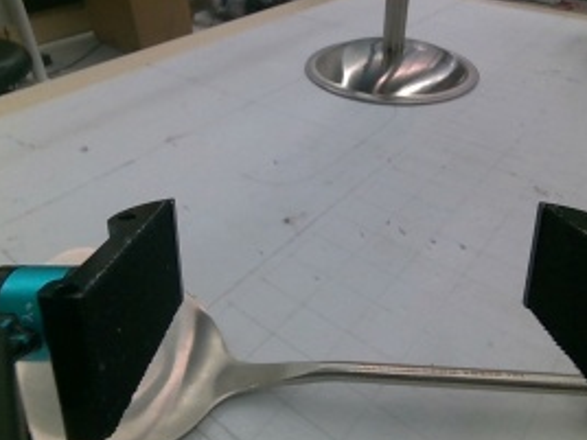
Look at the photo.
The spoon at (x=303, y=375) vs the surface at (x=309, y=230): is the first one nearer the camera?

Yes

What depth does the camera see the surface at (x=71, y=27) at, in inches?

About 93.6 in

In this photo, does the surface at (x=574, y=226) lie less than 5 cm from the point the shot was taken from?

No

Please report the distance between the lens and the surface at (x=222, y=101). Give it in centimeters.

About 36.6 cm

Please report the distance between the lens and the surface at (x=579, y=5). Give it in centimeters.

About 279.5 cm

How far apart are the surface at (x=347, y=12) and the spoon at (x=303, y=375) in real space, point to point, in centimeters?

About 49.4 cm

